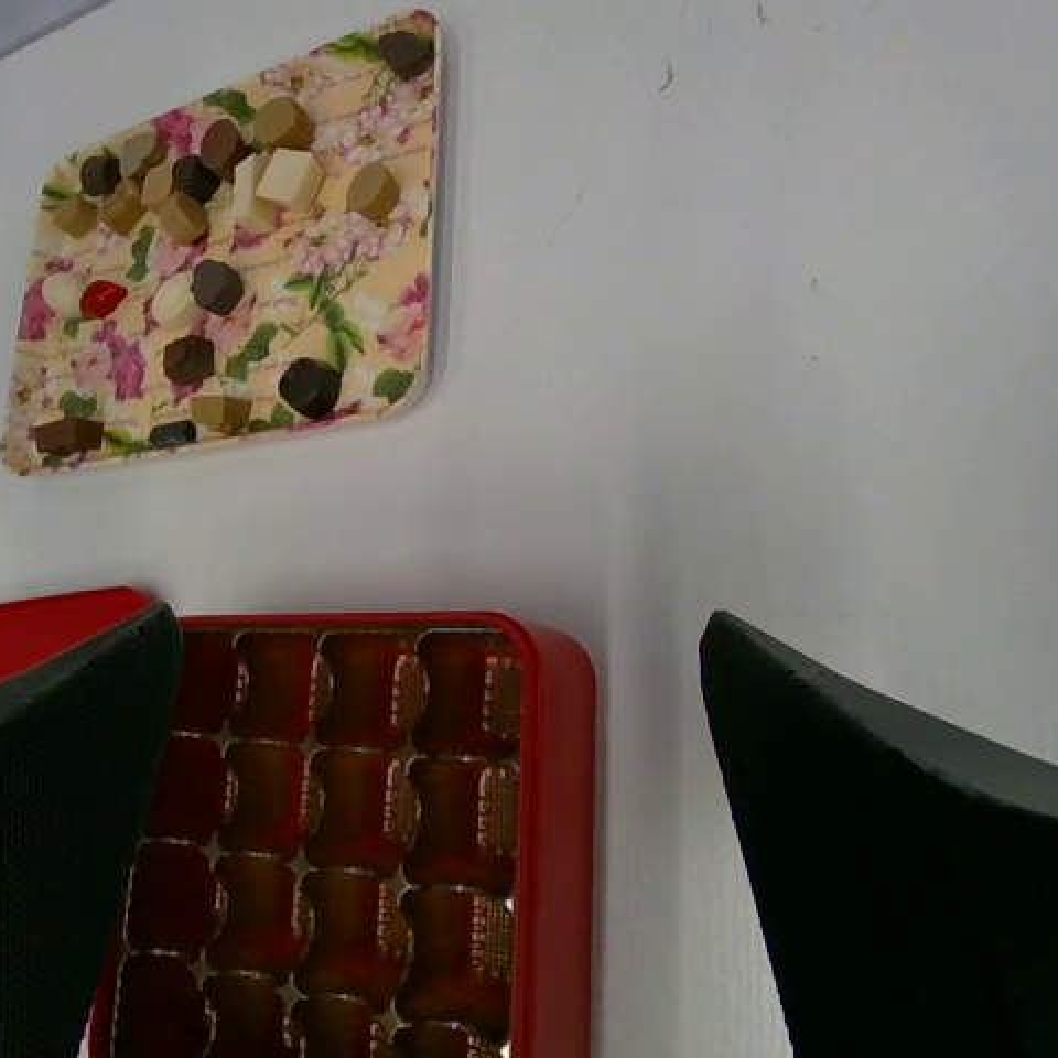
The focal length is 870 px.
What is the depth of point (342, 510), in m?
0.397
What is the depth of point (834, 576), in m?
0.291
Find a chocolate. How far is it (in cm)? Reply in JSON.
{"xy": [309, 384], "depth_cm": 40.3}
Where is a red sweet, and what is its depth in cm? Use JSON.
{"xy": [104, 296], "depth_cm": 50.2}
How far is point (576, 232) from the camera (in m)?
0.368
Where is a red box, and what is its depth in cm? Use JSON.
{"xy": [486, 688], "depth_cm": 32.8}
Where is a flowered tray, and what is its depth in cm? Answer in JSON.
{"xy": [340, 281], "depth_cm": 42.3}
